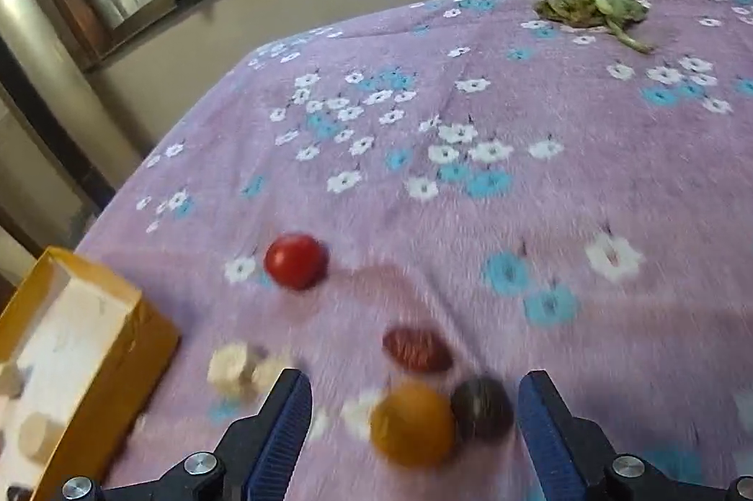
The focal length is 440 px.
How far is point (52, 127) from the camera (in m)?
1.303
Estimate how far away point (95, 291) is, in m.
0.317
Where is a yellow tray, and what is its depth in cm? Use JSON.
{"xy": [90, 347], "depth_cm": 27.5}
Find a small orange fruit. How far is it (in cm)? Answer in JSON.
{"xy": [411, 425], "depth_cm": 14.3}
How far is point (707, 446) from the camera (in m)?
0.124
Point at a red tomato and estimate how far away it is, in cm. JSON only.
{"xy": [295, 259], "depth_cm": 22.8}
